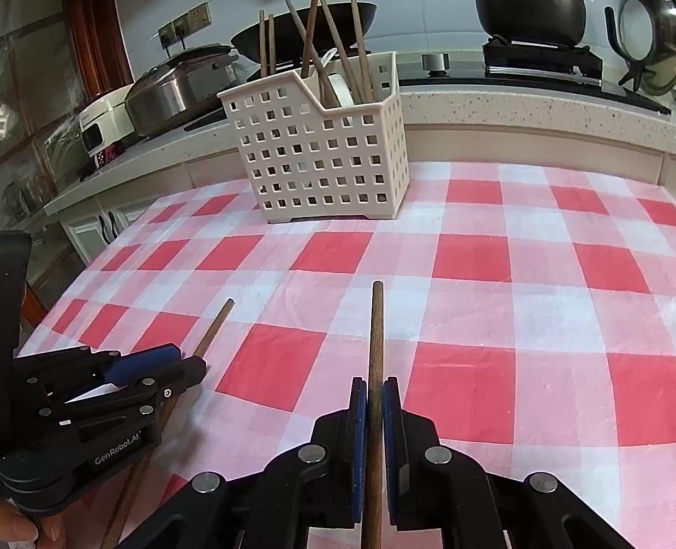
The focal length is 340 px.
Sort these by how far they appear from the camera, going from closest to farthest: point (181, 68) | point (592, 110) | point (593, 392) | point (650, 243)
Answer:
point (593, 392) → point (650, 243) → point (592, 110) → point (181, 68)

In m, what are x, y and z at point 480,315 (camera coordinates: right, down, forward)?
(0.085, 0.024, 0.188)

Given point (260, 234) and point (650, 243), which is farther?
point (260, 234)

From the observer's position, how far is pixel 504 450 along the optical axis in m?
0.122

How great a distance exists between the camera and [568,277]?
194 millimetres

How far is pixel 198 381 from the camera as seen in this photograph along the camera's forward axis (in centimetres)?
19.2

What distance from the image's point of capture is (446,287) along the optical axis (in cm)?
21.5

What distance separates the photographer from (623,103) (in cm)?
27.6

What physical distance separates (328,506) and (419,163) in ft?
1.296

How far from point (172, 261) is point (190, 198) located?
0.688ft

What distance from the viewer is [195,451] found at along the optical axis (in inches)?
6.20

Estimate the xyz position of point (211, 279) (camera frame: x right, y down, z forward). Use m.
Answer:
(-0.114, 0.003, 0.290)

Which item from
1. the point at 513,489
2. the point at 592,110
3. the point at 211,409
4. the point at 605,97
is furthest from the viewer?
the point at 605,97

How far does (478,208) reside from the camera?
0.287 metres

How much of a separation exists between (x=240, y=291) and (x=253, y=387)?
9.8 cm

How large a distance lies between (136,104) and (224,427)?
0.908 meters

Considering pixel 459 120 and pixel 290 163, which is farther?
pixel 459 120

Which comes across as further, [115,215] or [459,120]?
[115,215]

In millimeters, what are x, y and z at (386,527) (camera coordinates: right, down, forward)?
(17, 104, 110)

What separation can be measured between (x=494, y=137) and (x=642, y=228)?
0.196m

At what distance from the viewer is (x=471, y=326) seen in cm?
18.4

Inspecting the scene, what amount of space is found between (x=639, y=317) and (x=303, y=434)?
21.9 cm

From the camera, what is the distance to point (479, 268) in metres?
0.223
